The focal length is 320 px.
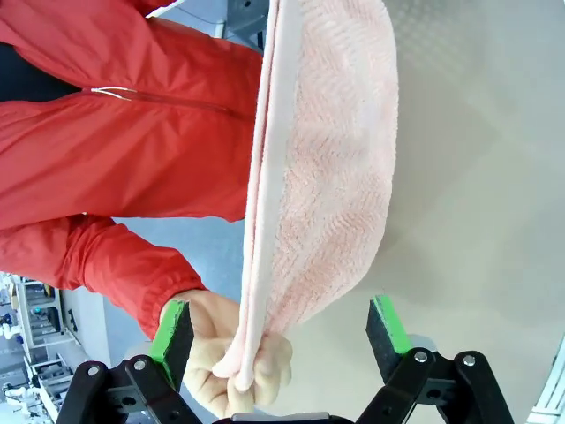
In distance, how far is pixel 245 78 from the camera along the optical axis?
1.890ft

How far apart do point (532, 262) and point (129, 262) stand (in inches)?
22.55

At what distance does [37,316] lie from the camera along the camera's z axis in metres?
3.79

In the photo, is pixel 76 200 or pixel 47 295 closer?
pixel 76 200

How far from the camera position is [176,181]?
49.7cm

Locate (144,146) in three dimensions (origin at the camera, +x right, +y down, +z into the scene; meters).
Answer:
(-0.200, -0.103, 0.431)

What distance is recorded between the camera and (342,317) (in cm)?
55.6

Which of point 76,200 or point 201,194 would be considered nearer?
point 76,200

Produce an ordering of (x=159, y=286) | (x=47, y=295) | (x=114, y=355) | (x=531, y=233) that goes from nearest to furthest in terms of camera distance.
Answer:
1. (x=159, y=286)
2. (x=531, y=233)
3. (x=114, y=355)
4. (x=47, y=295)

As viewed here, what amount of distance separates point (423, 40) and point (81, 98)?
543 millimetres

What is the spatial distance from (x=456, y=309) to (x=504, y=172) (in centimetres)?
22.6

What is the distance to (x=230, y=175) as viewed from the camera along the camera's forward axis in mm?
583

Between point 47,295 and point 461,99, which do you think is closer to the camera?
point 461,99

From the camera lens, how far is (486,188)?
0.41 m

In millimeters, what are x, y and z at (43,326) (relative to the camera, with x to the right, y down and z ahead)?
(-3695, 1694, 3790)

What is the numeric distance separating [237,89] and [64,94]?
305 mm

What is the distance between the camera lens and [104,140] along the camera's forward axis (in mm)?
389

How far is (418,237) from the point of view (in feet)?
1.57

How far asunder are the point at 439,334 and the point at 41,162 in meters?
0.65

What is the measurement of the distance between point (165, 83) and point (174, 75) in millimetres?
21

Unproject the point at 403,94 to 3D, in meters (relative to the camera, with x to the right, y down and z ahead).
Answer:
(0.204, -0.204, 0.482)

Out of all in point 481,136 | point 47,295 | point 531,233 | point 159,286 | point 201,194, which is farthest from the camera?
point 47,295

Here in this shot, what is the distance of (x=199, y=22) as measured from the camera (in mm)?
2070
